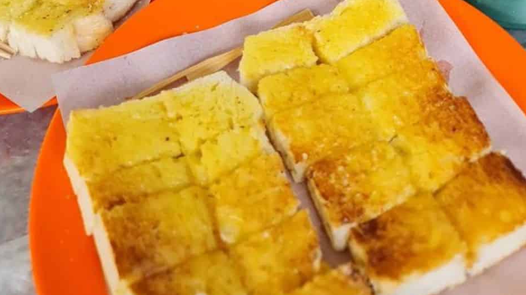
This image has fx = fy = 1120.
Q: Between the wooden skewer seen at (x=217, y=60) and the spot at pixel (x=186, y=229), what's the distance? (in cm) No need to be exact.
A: 9 cm
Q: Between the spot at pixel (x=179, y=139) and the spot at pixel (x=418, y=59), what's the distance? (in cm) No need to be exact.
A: 11 cm
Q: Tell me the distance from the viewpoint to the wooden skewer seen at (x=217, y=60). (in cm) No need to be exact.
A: 52 cm
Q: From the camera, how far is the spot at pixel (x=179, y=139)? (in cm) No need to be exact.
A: 49 cm
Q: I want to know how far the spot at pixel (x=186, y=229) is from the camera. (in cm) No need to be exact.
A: 46 cm
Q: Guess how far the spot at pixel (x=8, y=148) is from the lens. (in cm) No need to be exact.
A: 52 cm
